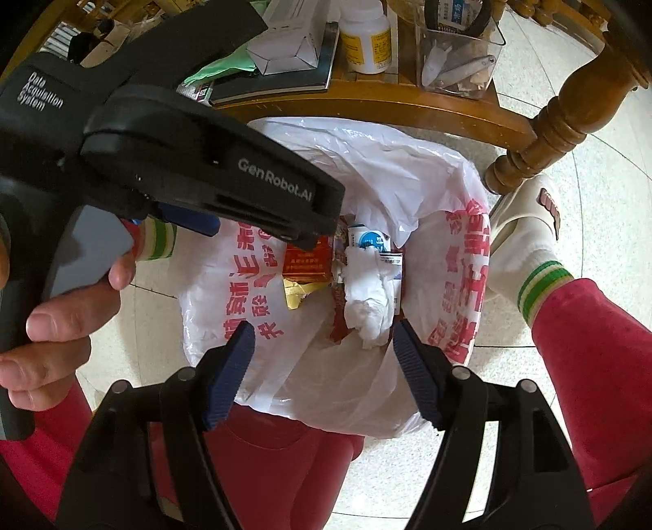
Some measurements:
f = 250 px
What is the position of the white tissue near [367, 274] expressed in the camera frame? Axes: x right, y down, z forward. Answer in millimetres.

(50, 16, 304)

